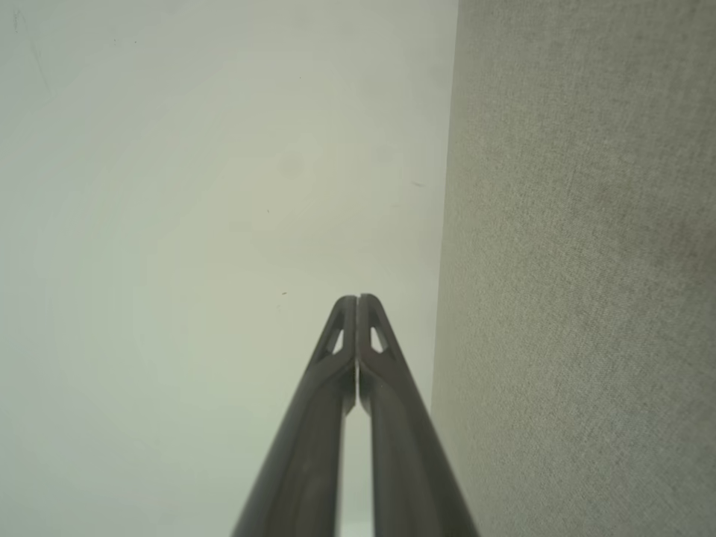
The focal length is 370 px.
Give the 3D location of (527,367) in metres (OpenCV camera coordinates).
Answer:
(0.111, 0.064, 0.230)

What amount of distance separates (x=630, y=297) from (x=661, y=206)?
38 mm

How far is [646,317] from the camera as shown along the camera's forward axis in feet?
0.45

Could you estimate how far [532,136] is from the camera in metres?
0.22

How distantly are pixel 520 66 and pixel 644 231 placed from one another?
5.86 inches

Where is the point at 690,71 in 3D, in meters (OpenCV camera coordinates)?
(0.112, -0.067, 0.119)

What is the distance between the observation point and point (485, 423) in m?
0.30

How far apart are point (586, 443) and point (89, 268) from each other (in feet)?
1.96

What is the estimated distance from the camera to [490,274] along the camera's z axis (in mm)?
289

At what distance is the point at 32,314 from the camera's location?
52.6cm

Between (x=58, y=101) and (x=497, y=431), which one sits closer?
(x=497, y=431)

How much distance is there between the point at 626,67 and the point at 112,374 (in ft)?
2.31

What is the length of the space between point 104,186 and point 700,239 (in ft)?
1.90

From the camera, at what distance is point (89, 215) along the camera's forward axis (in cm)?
49.0

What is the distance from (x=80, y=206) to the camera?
486mm

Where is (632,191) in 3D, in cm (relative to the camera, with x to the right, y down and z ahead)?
(11.2, -3.2, 14.5)

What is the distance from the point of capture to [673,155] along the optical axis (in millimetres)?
126

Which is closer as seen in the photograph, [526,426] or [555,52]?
[555,52]

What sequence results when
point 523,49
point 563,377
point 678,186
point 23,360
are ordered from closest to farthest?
point 678,186 → point 563,377 → point 523,49 → point 23,360

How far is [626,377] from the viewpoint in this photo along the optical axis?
0.487ft

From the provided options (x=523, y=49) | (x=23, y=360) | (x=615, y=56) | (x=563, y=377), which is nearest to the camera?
(x=615, y=56)

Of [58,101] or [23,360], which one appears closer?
[58,101]

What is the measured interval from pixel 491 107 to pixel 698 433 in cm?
24.7
